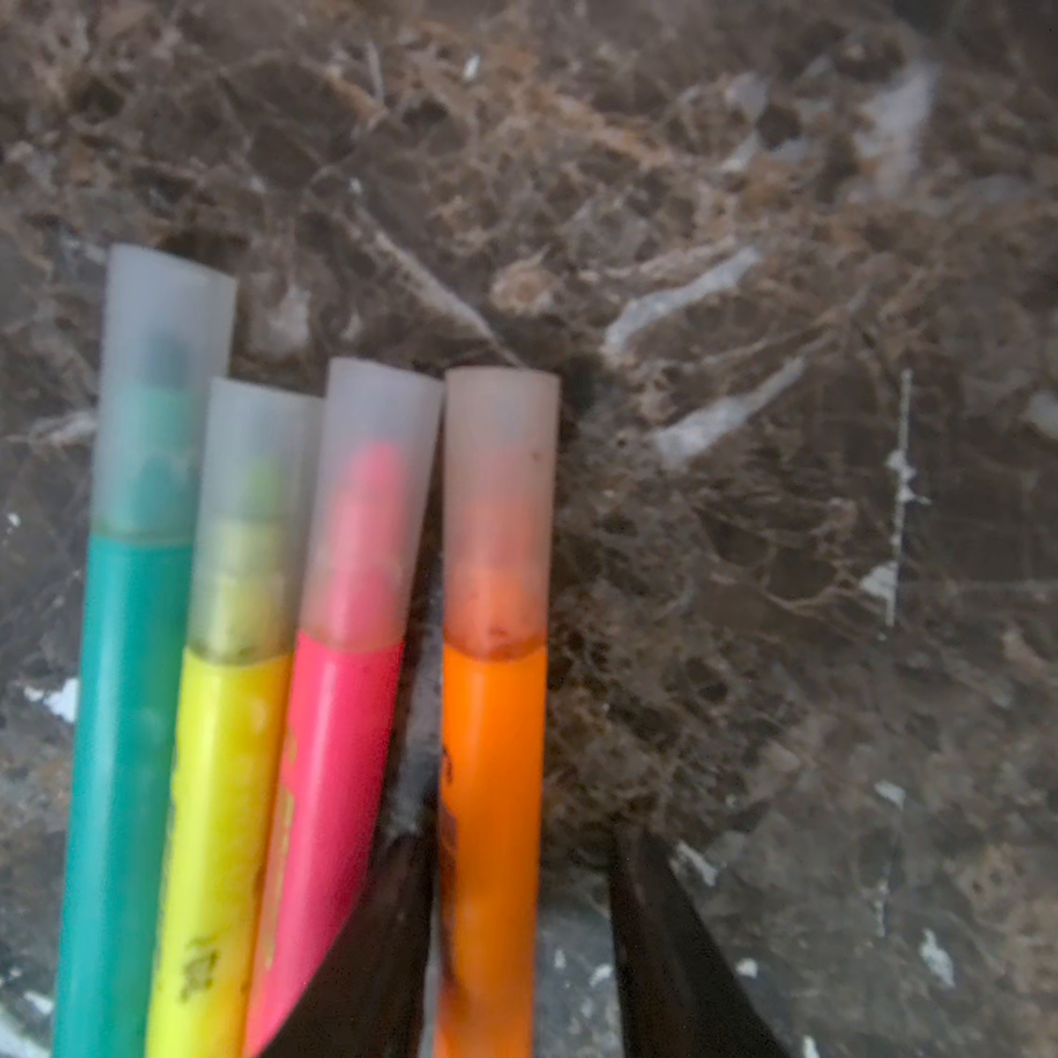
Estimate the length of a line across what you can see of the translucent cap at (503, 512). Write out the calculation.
Real size ≈ 1.5 cm
Opposite edges: (443, 511), (553, 513)
Size in pixels = √((553 − 443)² + (513 − 511)²) = 110 px
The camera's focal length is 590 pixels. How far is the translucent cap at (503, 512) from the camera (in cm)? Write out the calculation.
Distance from the camera = focal length × real size ÷ size in pixels = 590 × 1.5 ÷ 110 = 8.0 cm
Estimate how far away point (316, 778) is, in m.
0.084
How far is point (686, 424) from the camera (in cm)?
8.6
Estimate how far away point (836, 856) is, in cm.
9.5
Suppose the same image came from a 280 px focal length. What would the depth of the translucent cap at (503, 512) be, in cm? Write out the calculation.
Distance from the camera = focal length × real size ÷ size in pixels = 280 × 1.5 ÷ 110 = 3.8 cm
